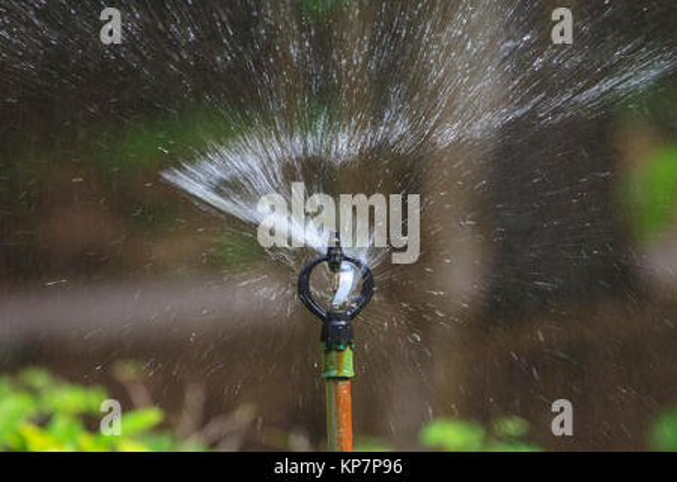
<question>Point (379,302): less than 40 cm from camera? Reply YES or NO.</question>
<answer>NO</answer>
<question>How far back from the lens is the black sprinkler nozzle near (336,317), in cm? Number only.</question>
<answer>59.0</answer>
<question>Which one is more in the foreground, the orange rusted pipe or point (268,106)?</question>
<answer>orange rusted pipe</answer>
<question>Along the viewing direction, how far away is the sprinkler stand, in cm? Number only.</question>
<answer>58.2</answer>
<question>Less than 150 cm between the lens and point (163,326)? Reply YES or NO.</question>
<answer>YES</answer>
